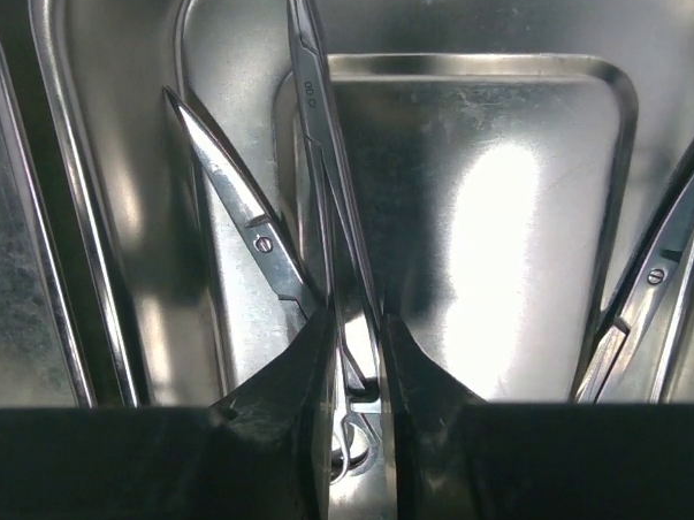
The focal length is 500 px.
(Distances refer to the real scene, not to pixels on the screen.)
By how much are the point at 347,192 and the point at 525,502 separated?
11.4 cm

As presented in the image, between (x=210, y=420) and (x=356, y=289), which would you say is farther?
(x=356, y=289)

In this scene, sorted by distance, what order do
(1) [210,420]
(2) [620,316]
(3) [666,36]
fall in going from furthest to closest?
(2) [620,316] → (3) [666,36] → (1) [210,420]

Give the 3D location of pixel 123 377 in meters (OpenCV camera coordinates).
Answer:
(-0.061, 0.032, 0.138)

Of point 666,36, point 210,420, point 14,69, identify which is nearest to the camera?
point 210,420

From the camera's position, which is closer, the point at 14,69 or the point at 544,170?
the point at 14,69

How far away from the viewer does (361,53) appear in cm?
12.8

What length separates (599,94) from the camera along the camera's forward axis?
0.415 feet

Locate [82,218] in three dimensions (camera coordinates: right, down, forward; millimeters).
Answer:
(-62, -10, 118)

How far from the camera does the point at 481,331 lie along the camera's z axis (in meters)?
0.155

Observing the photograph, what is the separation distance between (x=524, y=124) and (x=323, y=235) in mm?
62

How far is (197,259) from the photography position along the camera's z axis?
15.0cm

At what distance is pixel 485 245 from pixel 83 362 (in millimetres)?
115

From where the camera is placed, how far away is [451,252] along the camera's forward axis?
146 mm

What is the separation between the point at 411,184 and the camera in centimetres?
14.0

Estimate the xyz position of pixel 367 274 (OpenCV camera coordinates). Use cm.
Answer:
(0.6, 0.4, 14.7)

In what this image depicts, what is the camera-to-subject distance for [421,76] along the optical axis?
0.129m

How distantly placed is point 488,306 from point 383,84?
0.073 m

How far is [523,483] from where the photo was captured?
0.031 metres

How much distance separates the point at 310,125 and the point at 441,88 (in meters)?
0.036

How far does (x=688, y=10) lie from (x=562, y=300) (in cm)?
8.2

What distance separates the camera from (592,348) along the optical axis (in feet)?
0.503

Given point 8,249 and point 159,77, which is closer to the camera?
point 159,77
